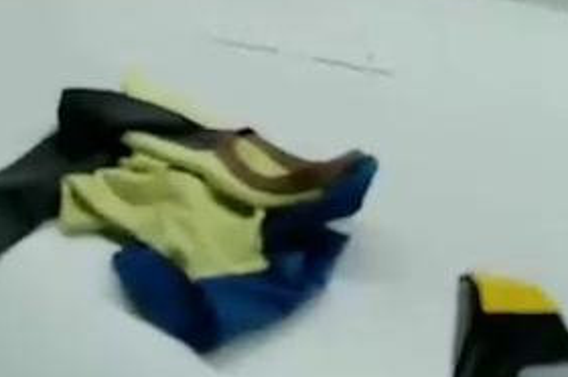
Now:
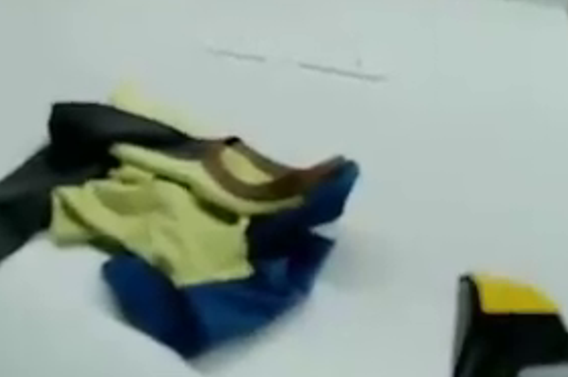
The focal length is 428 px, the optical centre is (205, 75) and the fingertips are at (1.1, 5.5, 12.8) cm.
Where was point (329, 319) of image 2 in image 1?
[344, 314]
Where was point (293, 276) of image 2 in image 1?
[309, 270]
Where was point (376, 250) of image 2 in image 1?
[387, 246]
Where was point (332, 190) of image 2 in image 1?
[350, 184]
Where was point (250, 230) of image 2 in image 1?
[266, 223]
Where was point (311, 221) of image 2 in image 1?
[328, 216]
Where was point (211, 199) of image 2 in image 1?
[227, 191]
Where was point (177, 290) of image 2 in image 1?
[192, 283]
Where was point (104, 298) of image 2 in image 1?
[115, 291]
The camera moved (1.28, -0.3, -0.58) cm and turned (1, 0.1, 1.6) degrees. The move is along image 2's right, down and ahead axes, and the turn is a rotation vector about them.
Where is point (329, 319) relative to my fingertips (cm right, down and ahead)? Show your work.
Match in image 1: (344, 314)
Lens distortion: too large to triangulate
Depth by eye ≈ 23.9 cm
Right of the camera ≈ 8.2 cm
Down from the camera ≈ 16.0 cm
From the fingertips = (right, down, depth) - fingertips = (8.2, 16.0, 23.9) - (1.1, 5.5, 12.8) = (7.1, 10.5, 11.1) cm
Between the fingers? no
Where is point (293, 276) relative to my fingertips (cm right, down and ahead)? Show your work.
Match in image 1: (309, 270)
Lens distortion: significant, but it mostly cancels in the depth
With the camera's turn undone = (309, 270) rotated by (-1, -0.1, -1.6) degrees = (315, 276)
Shift in x = 315 - 293 = 22 px
Pixels from centre = 315 - 205 = 110 px
Depth = (focal length × move right - pixels from centre × move ahead) / shift = (428 × 1.28 - 110 × (-0.58)) / 22 = (547.84 - (-63.8)) / 22 = 611.64 / 22 = 27.8 cm
Right of the camera ≈ 6.3 cm
Down from the camera ≈ 14.5 cm
From the fingertips = (right, down, depth) - fingertips = (6.3, 14.5, 27.8) - (1.1, 5.5, 12.8) = (5.2, 9.0, 15.0) cm
Between the fingers? no
